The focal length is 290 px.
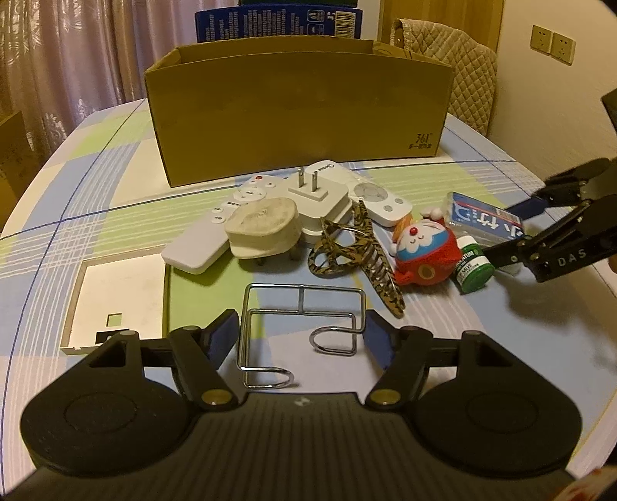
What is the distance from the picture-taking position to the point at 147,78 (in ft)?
0.641

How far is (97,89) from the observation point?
1.041 meters

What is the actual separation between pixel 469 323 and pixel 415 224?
0.271ft

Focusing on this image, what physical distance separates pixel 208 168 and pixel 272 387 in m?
0.224

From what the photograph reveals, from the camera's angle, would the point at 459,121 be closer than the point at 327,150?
No

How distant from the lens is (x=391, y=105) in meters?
0.279

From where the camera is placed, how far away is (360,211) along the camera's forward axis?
0.236m

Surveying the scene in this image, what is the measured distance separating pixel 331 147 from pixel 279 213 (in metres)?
0.148

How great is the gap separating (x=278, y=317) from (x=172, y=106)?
0.205 m

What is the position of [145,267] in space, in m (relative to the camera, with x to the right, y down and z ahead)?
(-0.124, 0.018, 0.205)

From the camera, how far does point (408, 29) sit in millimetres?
538

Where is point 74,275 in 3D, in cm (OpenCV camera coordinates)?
(-20.2, 2.7, 19.6)

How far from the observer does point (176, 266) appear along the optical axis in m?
0.189

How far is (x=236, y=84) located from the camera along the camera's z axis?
0.739 feet

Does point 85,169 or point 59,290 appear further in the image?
point 85,169

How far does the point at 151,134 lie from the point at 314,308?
390 mm

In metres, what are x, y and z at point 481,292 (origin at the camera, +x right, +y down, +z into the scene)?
(0.142, 0.038, 0.194)

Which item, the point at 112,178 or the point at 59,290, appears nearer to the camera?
the point at 59,290

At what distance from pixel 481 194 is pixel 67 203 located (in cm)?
51.1

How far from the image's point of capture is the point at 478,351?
0.078 metres

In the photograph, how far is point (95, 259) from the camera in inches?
7.98

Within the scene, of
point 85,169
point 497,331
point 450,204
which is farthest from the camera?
point 85,169

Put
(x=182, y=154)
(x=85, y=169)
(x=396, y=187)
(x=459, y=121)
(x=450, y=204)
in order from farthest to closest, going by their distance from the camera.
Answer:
(x=459, y=121), (x=85, y=169), (x=396, y=187), (x=182, y=154), (x=450, y=204)
